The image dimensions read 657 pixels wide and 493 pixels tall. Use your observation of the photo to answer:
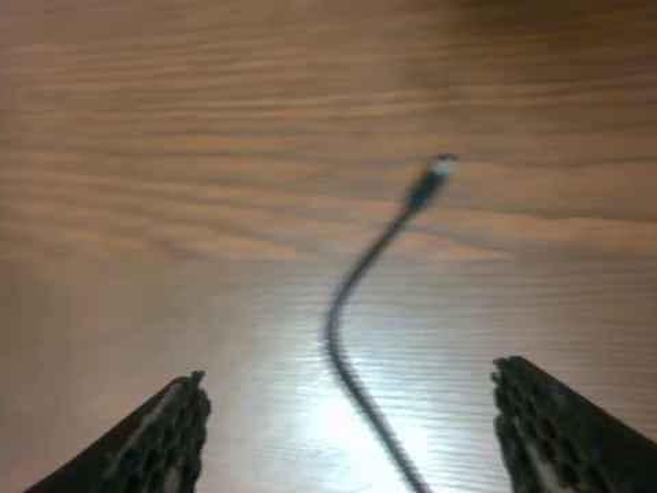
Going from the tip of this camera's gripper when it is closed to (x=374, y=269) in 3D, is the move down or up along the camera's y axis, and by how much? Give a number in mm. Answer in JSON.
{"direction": "up", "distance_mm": 22}

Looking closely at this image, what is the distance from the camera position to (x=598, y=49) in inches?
8.21

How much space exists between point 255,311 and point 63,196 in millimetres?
147

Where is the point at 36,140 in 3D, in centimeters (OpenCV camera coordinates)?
(-18.7, -6.8, 28.6)

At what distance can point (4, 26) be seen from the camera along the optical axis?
280 mm

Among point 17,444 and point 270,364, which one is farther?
point 17,444

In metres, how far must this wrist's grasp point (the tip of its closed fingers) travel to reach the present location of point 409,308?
0.157

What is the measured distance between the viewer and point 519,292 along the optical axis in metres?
0.232

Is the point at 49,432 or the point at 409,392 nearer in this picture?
the point at 409,392

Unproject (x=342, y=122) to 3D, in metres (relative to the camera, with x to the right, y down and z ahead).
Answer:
(0.008, -0.067, 0.241)

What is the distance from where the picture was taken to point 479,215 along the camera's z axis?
0.231m

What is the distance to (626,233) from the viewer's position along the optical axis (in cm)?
21.6

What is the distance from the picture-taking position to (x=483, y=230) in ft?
0.760

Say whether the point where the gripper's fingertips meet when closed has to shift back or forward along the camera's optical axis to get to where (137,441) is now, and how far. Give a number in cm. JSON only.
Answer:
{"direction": "back", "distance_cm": 2.7}

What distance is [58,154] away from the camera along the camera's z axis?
0.930 ft

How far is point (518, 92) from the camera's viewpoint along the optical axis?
219 mm

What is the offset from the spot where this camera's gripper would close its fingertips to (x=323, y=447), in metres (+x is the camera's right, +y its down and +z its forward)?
(-0.004, 0.087, 0.174)

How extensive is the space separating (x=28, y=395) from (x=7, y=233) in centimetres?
11.5

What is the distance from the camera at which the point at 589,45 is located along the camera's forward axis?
0.209m

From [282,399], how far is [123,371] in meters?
0.110

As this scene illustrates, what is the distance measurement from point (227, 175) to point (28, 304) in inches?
6.85

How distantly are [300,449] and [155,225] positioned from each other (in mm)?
164

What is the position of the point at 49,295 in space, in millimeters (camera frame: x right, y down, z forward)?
(-187, 33, 300)

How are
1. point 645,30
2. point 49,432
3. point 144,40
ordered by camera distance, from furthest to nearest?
1. point 49,432
2. point 144,40
3. point 645,30

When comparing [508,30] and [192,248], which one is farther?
[192,248]

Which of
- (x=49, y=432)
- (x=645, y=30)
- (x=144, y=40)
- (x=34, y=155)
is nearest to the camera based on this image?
(x=645, y=30)

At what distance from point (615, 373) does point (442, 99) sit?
167 mm
